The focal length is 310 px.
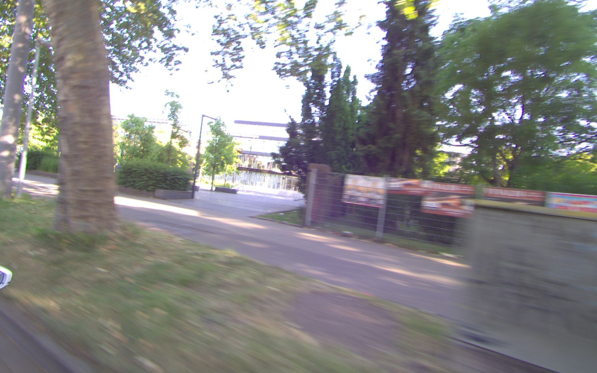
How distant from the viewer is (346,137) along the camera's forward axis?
865 inches

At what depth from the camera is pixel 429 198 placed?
8.54 meters

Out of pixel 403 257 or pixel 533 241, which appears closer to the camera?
pixel 533 241

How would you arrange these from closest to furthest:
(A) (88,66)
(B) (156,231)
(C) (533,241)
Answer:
(C) (533,241) → (A) (88,66) → (B) (156,231)

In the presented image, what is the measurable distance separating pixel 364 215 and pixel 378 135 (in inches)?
157

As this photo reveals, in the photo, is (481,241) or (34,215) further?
(34,215)

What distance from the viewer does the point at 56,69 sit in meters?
4.34

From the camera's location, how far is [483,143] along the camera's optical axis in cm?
964

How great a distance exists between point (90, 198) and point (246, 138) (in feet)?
228

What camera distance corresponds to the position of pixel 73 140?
441cm

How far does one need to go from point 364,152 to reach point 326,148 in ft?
12.9

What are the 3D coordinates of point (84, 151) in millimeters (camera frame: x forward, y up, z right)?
(4461, 603, -3127)

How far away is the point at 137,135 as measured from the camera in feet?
102

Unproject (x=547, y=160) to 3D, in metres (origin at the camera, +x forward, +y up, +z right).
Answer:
(9.35, 1.01, 7.55)

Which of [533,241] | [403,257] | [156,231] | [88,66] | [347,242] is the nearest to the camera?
[533,241]

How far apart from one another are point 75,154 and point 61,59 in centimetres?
127

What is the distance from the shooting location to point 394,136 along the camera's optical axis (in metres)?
12.7

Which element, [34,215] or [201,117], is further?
[201,117]

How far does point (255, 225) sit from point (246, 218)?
6.01 feet

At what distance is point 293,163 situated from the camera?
1705 centimetres

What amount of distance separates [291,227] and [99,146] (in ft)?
21.5

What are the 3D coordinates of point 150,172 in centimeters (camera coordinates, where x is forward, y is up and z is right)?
(1488, 104, -728)

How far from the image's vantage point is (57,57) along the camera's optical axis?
4.31m
